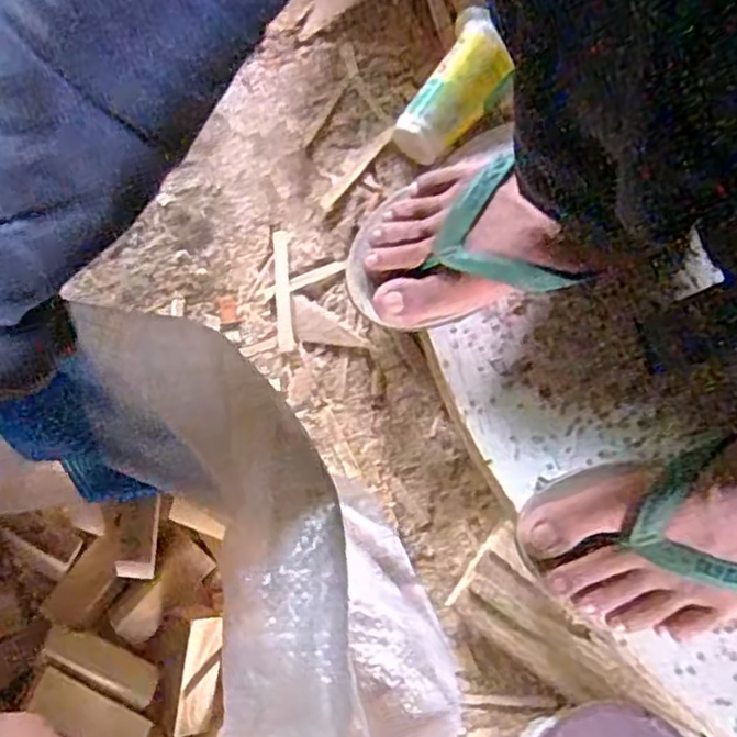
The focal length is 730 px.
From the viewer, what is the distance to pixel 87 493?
0.294 meters

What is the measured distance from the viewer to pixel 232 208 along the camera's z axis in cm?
55.0

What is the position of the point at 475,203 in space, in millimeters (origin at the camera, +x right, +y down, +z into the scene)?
(61, -108, 528)

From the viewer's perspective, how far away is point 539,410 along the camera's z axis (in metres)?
0.541

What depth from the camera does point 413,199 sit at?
53.7 centimetres

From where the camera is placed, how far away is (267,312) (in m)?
0.546

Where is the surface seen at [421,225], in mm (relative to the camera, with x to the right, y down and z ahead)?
(27, -95, 527)

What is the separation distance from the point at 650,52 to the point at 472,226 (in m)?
0.173

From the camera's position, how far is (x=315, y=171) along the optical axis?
584mm

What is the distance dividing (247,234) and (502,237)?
0.179m

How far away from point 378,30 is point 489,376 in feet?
1.009

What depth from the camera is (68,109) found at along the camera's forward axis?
23.2 cm

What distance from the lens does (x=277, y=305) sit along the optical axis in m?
0.550

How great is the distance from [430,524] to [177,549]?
0.261 metres

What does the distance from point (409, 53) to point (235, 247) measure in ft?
0.746

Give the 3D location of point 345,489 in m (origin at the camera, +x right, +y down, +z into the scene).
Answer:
(-0.023, 0.090, 0.534)

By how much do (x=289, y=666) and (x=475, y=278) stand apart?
327 millimetres

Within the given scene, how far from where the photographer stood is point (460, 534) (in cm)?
54.9
